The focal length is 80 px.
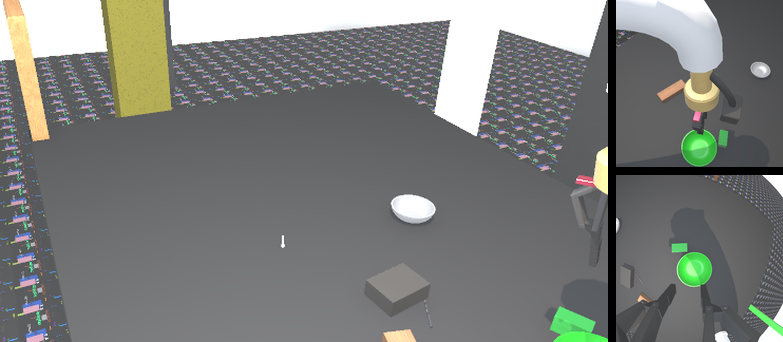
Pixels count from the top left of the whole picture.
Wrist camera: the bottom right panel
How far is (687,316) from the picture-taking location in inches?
11.99

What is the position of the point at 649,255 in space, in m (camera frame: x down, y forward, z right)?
(-0.012, 0.269, -0.188)

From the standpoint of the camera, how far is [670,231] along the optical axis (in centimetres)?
27.7

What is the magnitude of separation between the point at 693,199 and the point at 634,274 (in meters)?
0.401

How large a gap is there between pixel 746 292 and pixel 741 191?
1975 millimetres

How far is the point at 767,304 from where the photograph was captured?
1519 millimetres

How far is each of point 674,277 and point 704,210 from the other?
28.8 cm

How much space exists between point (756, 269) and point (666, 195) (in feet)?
1.823

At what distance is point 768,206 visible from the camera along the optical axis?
4.466ft

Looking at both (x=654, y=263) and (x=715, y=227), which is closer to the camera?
(x=654, y=263)

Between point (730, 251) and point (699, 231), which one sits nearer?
point (699, 231)

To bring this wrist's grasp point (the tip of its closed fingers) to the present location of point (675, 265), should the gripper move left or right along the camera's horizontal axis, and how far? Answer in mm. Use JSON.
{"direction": "left", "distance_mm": 68}

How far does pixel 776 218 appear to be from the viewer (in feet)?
4.699

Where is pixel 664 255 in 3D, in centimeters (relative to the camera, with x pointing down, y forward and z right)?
(-1.1, 27.9, -12.8)

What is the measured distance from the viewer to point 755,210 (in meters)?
0.333

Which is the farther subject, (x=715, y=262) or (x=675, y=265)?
(x=715, y=262)

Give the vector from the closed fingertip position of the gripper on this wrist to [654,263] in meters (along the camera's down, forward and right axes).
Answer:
(-0.027, 0.155, -0.153)

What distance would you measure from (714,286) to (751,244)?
25.9cm

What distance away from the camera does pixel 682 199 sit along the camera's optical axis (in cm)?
27.5

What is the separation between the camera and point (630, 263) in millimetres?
256

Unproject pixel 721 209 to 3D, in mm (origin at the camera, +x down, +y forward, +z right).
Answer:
(-216, 303, 96)

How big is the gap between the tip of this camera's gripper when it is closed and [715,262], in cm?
21.0

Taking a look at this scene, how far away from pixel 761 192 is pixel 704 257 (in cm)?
284.6

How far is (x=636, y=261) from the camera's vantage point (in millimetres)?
261
